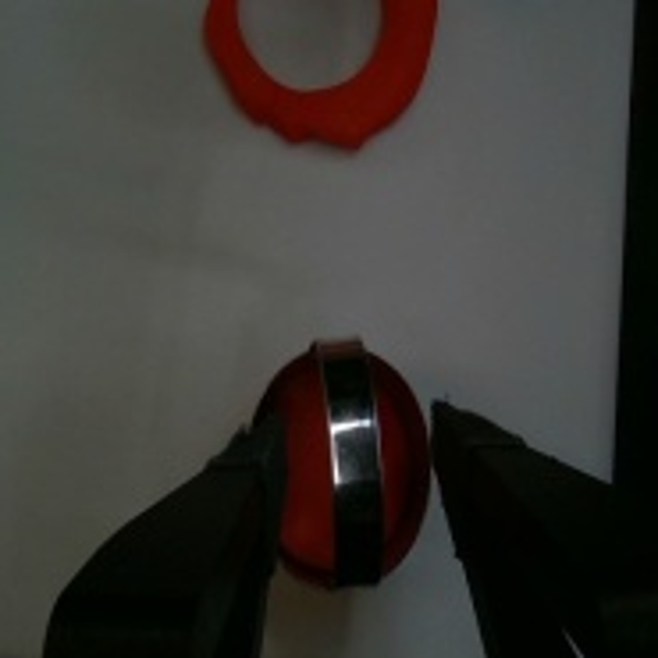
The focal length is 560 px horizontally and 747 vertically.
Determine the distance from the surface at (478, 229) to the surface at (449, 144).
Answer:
Roughly 2.8 cm
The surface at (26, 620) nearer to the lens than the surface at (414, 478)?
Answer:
Nope
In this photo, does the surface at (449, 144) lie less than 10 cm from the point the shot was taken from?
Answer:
Nope
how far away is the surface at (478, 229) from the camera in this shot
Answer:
Roughly 21.7 cm
